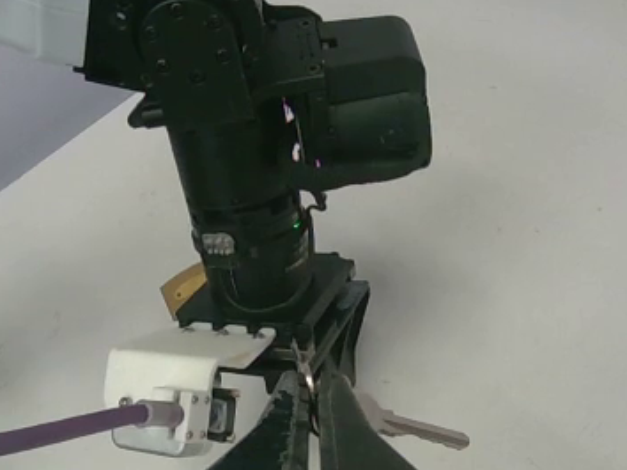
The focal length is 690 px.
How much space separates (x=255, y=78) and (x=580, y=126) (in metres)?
0.353

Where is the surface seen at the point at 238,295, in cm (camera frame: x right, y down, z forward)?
(-3.7, 3.0, 34.1)

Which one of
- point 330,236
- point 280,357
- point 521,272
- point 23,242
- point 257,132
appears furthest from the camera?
point 23,242

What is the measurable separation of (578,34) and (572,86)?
0.245ft

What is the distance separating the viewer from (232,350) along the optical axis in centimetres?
30.9

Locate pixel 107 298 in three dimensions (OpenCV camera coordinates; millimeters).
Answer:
(-170, 53, 569)

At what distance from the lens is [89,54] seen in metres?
0.269

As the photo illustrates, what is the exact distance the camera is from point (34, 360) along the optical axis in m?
0.545

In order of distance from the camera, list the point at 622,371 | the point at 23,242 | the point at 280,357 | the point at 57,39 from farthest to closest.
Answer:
1. the point at 23,242
2. the point at 622,371
3. the point at 280,357
4. the point at 57,39

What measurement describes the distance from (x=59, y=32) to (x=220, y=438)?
0.175m

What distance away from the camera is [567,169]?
0.521m

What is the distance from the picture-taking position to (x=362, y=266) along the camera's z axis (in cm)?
51.3

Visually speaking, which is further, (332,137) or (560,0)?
(560,0)

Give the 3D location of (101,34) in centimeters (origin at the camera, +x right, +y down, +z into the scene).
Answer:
(-7.8, -7.3, 26.4)

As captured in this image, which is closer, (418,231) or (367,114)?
(367,114)

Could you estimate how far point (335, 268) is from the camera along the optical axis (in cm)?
38.1

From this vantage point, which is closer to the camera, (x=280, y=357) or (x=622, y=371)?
(x=280, y=357)

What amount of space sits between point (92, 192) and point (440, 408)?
1.381ft

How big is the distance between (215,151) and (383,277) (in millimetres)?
230

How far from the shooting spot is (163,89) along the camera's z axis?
276 mm

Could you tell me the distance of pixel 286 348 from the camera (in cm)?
33.5

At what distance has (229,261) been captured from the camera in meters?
0.331

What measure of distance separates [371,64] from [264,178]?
0.218 ft
